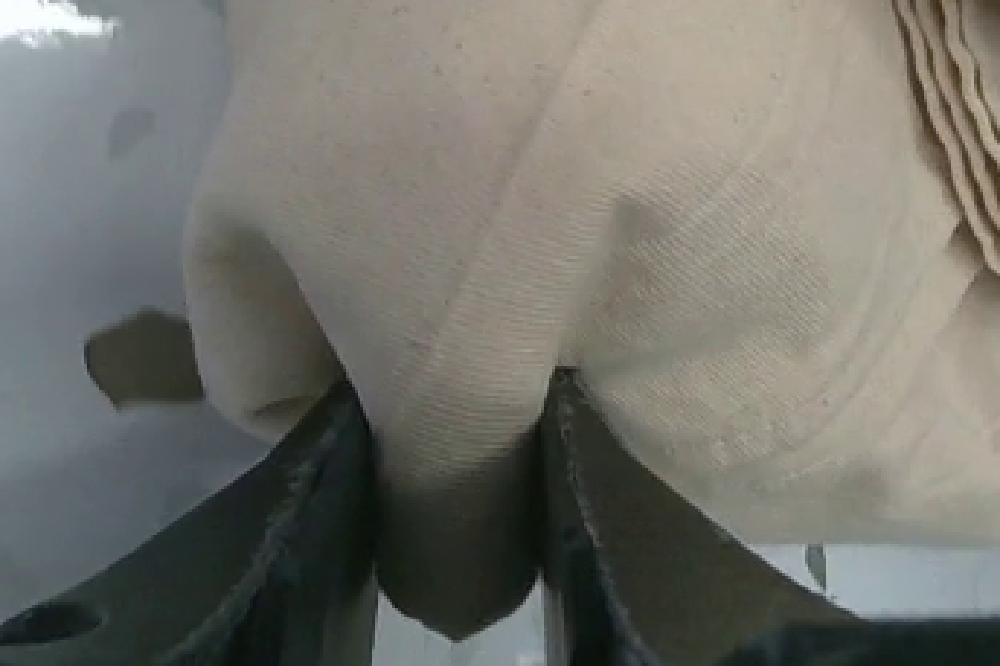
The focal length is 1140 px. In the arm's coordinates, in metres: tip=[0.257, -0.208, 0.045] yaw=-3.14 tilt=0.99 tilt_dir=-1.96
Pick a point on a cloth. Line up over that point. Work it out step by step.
Cloth: pixel (888, 59)
Spot straight below the gripper: (357, 360)
Error right in the picture ~ 0.061 m
Error up in the picture ~ 0.047 m
Picture right, in the arm's axes = (cos(yaw), sin(yaw)) = (cos(-3.14), sin(-3.14)) = (-1.000, -0.002)
Picture up, in the arm's axes = (-sin(yaw), cos(yaw)) = (0.002, -1.000)
Move = error right * picture right + error up * picture up = 0.061 * (-1.000, -0.002) + 0.047 * (0.002, -1.000) = (-0.061, -0.047) m
Target = tip + move = (0.257, -0.208) + (-0.061, -0.047) = (0.196, -0.255) m
Length of the move = sqrt((-0.061)**2 + (-0.047)**2) = 0.077 m
Lined up to begin with (within 0.02 m)? 0.077 >= 0.02, so no
